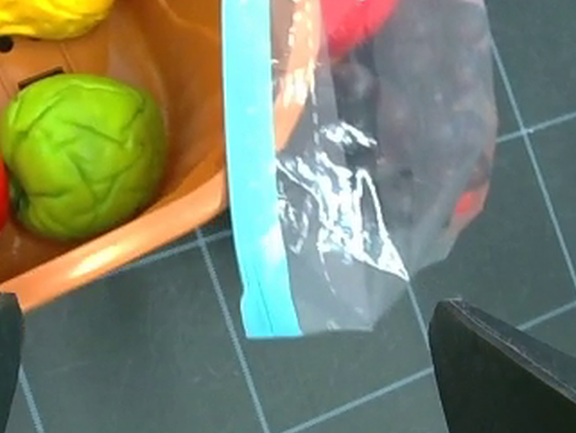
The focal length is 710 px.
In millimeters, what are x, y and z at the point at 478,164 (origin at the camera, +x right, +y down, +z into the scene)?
(81, -22, 308)

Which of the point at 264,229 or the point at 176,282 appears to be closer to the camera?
the point at 264,229

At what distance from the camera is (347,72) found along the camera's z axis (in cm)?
26.8

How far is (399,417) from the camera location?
0.386 meters

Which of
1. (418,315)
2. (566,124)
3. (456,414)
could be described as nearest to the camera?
(456,414)

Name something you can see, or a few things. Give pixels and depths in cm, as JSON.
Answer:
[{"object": "zipper", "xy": [253, 60], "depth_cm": 19.5}]

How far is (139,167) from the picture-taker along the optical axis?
0.899 feet

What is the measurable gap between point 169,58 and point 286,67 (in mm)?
138

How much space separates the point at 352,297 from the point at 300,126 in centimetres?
5.0

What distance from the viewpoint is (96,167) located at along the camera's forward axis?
10.26 inches

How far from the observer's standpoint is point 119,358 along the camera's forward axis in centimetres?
34.0

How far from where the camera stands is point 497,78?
1.435 feet

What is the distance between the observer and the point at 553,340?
1.397ft

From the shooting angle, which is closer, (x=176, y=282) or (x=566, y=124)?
(x=176, y=282)

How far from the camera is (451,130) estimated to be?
29.7cm

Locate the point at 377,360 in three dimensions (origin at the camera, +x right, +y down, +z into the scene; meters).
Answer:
(0.048, 0.078, 0.386)

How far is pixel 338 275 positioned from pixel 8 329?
88 millimetres

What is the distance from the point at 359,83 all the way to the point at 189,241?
0.438 feet
